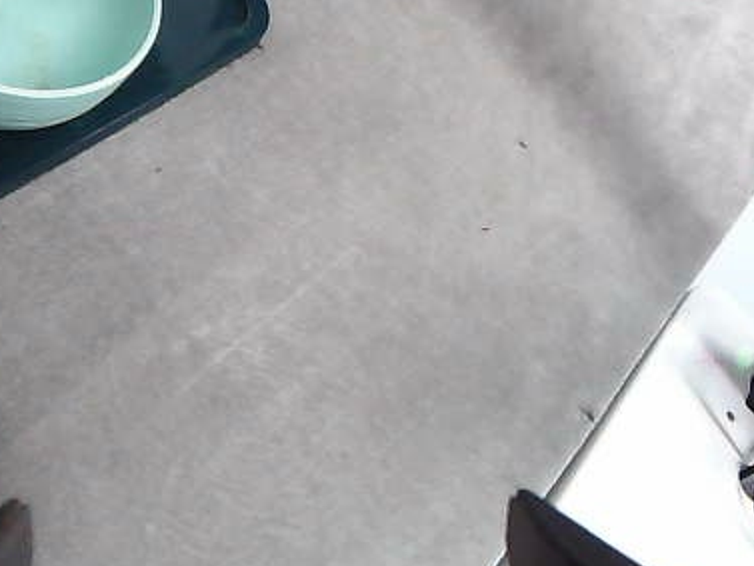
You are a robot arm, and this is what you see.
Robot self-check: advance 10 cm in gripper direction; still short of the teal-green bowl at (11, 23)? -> yes
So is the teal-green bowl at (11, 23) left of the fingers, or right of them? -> left
